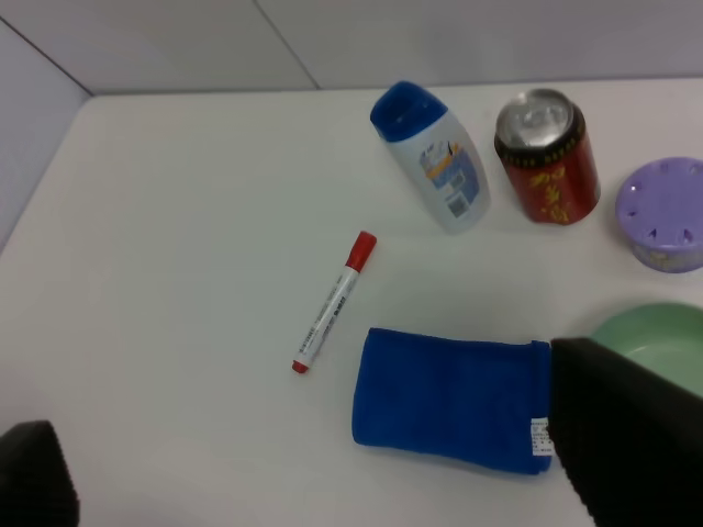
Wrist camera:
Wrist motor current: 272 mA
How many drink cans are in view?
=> Just one
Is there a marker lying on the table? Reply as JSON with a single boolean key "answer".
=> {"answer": true}
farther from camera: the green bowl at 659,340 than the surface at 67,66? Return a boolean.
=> False
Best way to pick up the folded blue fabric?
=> Pinch an edge and lift gently
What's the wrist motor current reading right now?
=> The wrist motor current is 272 mA.
